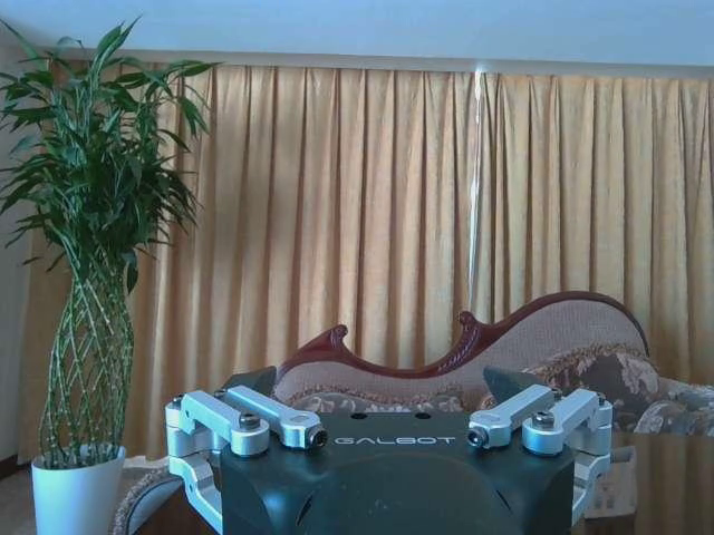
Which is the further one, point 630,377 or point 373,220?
point 373,220

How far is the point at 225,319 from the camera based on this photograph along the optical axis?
97.32 inches

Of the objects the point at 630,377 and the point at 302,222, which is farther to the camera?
the point at 302,222

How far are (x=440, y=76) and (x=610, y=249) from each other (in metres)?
1.395

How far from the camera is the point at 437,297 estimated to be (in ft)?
7.999

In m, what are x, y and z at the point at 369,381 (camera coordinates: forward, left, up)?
(1.847, -0.045, -0.458)

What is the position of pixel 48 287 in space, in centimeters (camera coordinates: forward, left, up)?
(243.4, 174.2, -7.7)

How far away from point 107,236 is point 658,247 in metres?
2.845

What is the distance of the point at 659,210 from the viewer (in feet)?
8.253

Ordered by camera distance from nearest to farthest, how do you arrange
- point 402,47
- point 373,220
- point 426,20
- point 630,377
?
point 630,377, point 426,20, point 402,47, point 373,220

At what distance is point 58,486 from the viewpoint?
5.340 ft

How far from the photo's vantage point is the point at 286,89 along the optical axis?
2.523 meters

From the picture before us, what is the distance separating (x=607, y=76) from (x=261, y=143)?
205.8 cm

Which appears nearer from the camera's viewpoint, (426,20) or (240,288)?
(426,20)

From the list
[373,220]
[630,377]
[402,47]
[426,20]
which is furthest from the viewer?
[373,220]

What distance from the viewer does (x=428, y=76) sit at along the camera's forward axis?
2527mm

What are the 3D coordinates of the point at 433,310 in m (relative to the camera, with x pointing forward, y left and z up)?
(2.442, -0.413, -0.207)

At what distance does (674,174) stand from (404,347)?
73.10 inches

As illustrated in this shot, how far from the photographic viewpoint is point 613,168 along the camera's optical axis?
99.09 inches

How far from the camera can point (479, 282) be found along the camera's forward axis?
2.452 m

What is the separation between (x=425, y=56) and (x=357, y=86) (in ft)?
1.451

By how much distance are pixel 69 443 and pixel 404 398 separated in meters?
1.374

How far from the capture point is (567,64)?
242.3 cm
